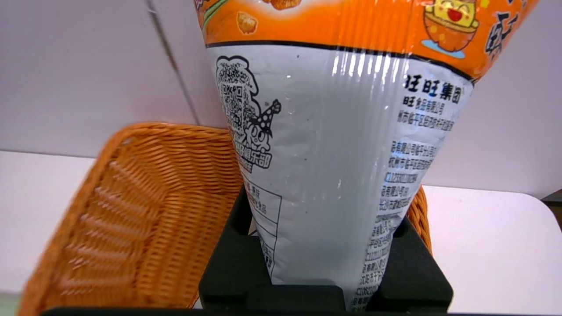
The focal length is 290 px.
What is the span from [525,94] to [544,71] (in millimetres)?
22

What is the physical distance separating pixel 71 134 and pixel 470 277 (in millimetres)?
468

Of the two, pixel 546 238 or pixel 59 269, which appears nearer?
pixel 59 269

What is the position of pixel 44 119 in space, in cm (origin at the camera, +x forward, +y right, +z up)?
(30.9, -26.1, 4.6)

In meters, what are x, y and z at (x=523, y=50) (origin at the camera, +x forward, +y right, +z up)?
(0.192, 0.163, 0.076)

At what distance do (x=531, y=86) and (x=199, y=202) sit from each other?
0.323 m

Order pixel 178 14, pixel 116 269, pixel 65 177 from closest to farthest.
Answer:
pixel 178 14 < pixel 116 269 < pixel 65 177

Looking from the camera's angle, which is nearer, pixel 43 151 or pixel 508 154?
pixel 508 154

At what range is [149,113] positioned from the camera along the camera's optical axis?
279mm

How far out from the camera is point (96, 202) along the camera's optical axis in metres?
0.250

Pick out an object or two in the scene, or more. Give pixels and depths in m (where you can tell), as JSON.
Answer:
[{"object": "orange basket", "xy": [131, 210], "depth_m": 0.284}, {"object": "bag", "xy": [333, 153]}]

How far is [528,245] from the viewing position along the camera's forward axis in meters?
0.314

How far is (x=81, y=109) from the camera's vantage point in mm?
288

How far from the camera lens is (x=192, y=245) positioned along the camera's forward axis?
29.8 cm

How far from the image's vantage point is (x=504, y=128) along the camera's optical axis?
26.0cm

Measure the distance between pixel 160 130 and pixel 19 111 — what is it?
0.166m

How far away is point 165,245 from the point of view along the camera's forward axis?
0.973ft

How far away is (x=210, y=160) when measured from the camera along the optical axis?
0.978 ft
